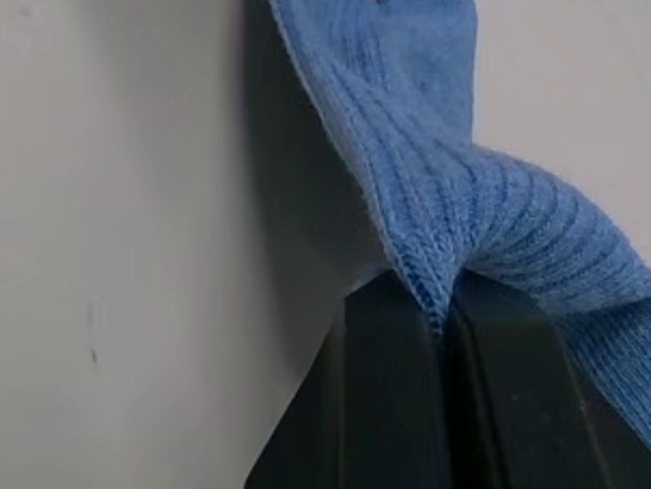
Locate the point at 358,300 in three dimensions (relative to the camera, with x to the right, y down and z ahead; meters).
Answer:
(0.003, 0.005, 0.081)

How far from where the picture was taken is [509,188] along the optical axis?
0.104 m

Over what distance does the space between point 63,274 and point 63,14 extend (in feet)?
0.173

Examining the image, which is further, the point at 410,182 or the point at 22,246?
the point at 22,246

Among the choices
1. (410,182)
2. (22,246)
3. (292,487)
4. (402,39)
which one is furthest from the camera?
(402,39)

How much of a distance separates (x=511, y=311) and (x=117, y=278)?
0.082 m

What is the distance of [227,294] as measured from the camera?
15.4 cm

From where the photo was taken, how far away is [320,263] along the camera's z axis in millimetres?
169

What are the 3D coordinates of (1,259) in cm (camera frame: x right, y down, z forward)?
(-5.0, 0.2, 13.2)

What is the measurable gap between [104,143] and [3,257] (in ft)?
0.098

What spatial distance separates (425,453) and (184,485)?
8.0 cm

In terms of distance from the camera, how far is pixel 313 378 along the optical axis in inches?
2.96

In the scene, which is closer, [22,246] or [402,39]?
[22,246]

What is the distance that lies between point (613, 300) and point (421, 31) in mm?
107

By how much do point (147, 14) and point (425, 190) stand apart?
9.4 cm

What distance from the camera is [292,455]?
0.069 m

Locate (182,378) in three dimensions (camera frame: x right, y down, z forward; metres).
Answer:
(-0.024, 0.022, 0.142)

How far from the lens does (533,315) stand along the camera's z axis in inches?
3.05

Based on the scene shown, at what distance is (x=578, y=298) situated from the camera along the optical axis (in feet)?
0.358

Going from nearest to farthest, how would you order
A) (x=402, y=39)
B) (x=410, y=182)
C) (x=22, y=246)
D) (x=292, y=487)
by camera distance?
(x=292, y=487) < (x=410, y=182) < (x=22, y=246) < (x=402, y=39)

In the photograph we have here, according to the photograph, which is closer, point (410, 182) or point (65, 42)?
point (410, 182)

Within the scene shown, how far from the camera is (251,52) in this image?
183mm

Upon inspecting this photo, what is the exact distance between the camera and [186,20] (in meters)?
0.175
